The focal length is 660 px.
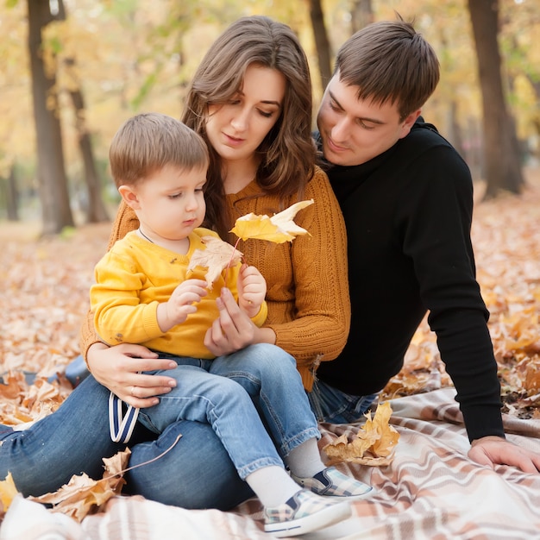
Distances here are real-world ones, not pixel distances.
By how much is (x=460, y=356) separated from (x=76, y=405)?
1341 mm

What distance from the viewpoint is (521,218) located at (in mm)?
9398

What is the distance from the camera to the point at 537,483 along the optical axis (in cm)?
213

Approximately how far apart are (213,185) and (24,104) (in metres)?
17.8

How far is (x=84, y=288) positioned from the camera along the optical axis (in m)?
7.05

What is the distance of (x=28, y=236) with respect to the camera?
16.8m

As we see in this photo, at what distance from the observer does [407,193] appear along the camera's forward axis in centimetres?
245

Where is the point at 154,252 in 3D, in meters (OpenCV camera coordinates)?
(-0.40, -0.06, 2.30)

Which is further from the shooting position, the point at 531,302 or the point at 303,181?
the point at 531,302

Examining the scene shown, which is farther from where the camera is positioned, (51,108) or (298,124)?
(51,108)

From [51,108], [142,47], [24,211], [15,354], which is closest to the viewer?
[15,354]

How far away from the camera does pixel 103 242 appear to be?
38.7 ft

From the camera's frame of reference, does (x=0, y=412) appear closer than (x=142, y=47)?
Yes

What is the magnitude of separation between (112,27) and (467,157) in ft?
75.0

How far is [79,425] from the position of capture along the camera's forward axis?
7.34 ft

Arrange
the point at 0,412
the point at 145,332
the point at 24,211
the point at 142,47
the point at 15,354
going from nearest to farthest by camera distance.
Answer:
1. the point at 145,332
2. the point at 0,412
3. the point at 15,354
4. the point at 142,47
5. the point at 24,211

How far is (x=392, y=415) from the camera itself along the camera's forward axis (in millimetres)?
2914

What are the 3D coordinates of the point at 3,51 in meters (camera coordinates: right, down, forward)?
(-5.41, -4.43, 13.46)

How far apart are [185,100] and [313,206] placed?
25.7 inches

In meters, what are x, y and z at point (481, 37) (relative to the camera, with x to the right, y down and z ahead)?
(3.51, -3.85, 11.01)

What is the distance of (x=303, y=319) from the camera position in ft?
8.23

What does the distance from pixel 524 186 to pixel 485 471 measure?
12535mm

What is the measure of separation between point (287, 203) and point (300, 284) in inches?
12.7
